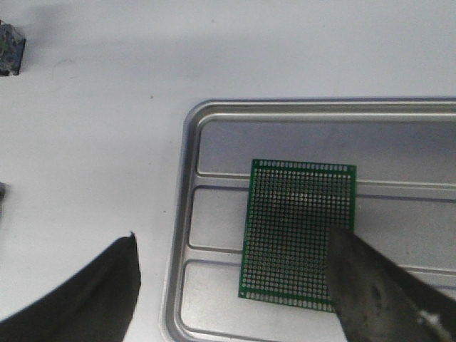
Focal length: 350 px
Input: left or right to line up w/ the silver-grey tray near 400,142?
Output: right
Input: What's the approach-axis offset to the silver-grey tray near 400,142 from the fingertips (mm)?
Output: ~98 millimeters
